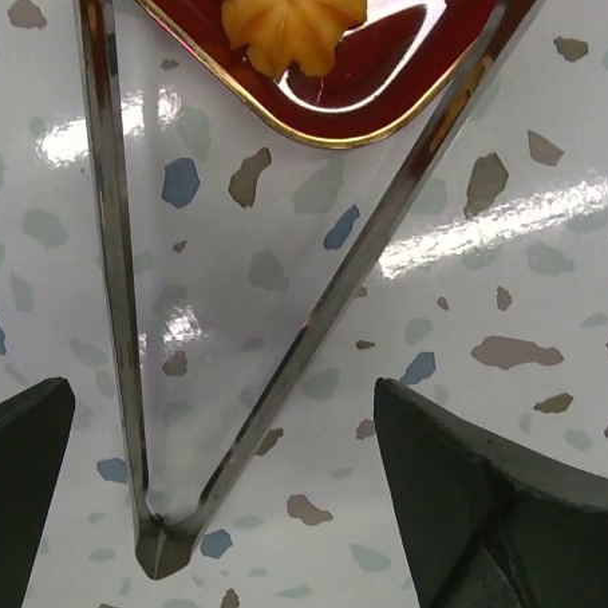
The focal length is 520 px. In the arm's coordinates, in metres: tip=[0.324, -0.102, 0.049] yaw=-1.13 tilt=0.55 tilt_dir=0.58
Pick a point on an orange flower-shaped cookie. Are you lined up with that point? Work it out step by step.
Orange flower-shaped cookie: at (289, 20)
Spot straight below the gripper: (233, 342)
Offset right in the image ≈ 0.017 m
Offset up in the image ≈ 0.098 m
Image right, in the arm's axes = (cos(yaw), sin(yaw)) = (cos(-1.13), sin(-1.13)) = (0.427, -0.904)
Image up, in the arm's axes = (-sin(yaw), cos(yaw)) = (0.904, 0.427)
Move = offset right × image right + offset up × image up = 0.017 × (0.427, -0.904) + 0.098 × (0.904, 0.427) = (0.096, 0.026) m
Target = tip + move = (0.324, -0.102) + (0.096, 0.026) = (0.420, -0.076) m
Distance to move = √(0.096² + 0.026²) = 0.099 m
Lined up (within 0.02 m)? 0.099 ≥ 0.02, so no
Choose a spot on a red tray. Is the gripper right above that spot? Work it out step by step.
Red tray: at (399, 58)
Spot straight below the gripper: (233, 342)
Offset right in the image ≈ 0.048 m
Offset up in the image ≈ 0.091 m
Image right, in the arm's axes = (cos(yaw), sin(yaw)) = (cos(-1.13), sin(-1.13)) = (0.427, -0.904)
Image up, in the arm's axes = (-sin(yaw), cos(yaw)) = (0.904, 0.427)
Move = offset right × image right + offset up × image up = 0.048 × (0.427, -0.904) + 0.091 × (0.904, 0.427) = (0.103, -0.005) m
Target = tip + move = (0.324, -0.102) + (0.103, -0.005) = (0.427, -0.107) m
Distance to move = √(0.103² + (-0.005)²) = 0.103 m
Lined up (within 0.02 m)? 0.103 ≥ 0.02, so no
